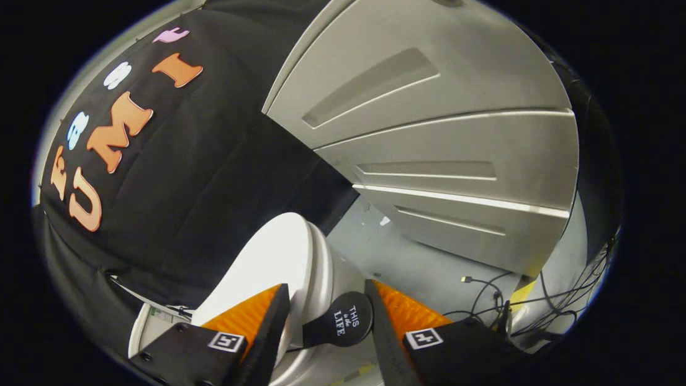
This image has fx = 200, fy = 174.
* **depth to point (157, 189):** 23.0 inches.
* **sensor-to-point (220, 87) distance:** 25.0 inches.
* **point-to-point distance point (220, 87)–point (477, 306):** 46.7 inches.
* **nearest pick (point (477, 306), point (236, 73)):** Point (477, 306).
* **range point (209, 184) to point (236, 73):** 23.8 inches.
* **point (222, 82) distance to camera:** 24.9 inches.
